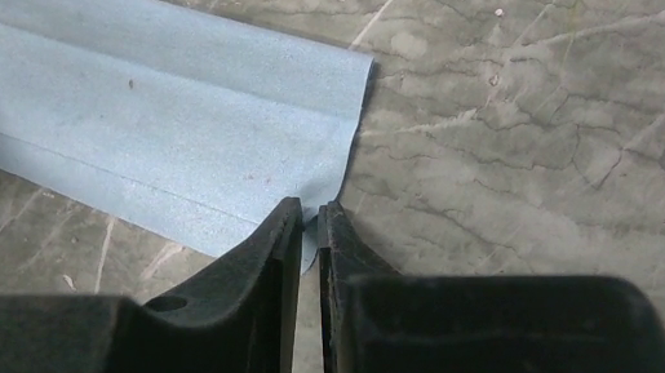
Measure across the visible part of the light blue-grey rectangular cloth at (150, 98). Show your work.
Actual size ≈ 7.2 cm
Edges: (118, 216), (176, 7)
Size in the image = √((176 - 118)² + (216 - 7)²) = 217 px
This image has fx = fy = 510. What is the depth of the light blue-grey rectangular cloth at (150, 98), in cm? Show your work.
Distance = focal length × actual size / size in the image = 510 × 7.2 / 217 = 16.9 cm
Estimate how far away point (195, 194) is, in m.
0.163
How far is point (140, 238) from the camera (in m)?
0.170
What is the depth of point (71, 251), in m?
0.177
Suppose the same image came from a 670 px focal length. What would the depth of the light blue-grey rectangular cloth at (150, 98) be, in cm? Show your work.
Distance = focal length × actual size / size in the image = 670 × 7.2 / 217 = 22.2 cm
